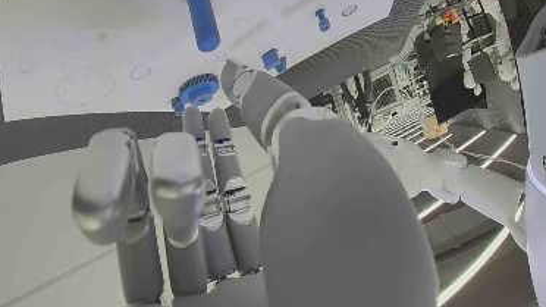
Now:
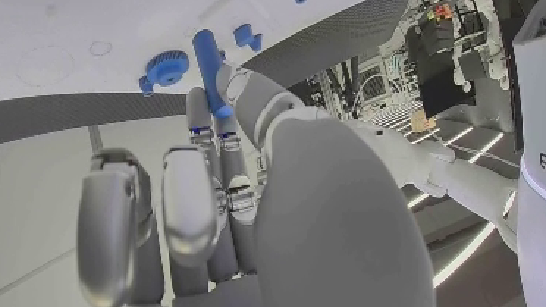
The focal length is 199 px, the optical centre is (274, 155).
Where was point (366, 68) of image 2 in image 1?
[376, 76]
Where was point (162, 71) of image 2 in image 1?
[194, 92]
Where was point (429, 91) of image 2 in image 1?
[440, 97]
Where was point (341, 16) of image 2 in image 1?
[356, 36]
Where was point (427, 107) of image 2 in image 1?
[439, 113]
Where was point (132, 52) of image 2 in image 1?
[169, 75]
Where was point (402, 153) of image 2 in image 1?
[416, 162]
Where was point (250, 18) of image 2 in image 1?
[277, 43]
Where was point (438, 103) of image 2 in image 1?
[449, 108]
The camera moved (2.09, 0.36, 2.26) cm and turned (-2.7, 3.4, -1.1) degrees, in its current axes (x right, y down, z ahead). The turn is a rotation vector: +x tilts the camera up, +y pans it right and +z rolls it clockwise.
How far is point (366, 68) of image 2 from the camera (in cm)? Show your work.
Same point in image 1: (376, 76)
Lens distortion: too large to triangulate
Depth by eye ~ 245.1 cm
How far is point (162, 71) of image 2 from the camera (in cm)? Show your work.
Same point in image 1: (194, 92)
Lens distortion: too large to triangulate
Depth by eye ~ 21.3 cm
